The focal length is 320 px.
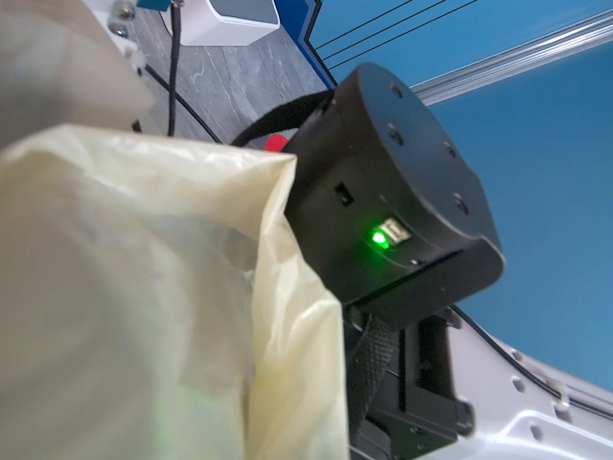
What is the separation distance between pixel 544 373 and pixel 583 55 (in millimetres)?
863

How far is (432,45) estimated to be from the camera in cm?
71.9

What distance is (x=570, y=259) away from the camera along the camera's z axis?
658 millimetres

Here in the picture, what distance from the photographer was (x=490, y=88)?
2.592ft

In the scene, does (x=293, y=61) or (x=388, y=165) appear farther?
(x=293, y=61)

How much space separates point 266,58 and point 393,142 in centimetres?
52.4

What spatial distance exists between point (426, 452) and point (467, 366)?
3.8 cm

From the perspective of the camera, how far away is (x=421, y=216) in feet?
0.246

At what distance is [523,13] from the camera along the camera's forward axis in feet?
2.155

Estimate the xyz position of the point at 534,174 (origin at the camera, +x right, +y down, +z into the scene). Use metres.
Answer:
(0.513, -0.118, 0.715)

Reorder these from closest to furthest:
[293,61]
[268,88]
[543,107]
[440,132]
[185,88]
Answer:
1. [440,132]
2. [185,88]
3. [268,88]
4. [293,61]
5. [543,107]

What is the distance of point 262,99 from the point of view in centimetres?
49.1

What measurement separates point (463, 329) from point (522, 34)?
0.830 meters

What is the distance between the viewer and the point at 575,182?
677 mm

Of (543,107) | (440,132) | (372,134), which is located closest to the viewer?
(372,134)

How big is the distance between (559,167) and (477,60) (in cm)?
30.5

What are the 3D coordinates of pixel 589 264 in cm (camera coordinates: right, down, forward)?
(56.3, 6.2, 64.3)

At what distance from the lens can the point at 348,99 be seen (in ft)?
0.243

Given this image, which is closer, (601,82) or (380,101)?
(380,101)

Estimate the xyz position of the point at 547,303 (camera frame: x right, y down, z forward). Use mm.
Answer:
(491, 137, 663)

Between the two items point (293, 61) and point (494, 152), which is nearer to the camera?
point (293, 61)

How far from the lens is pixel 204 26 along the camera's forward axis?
328 millimetres

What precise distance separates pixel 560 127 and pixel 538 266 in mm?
300
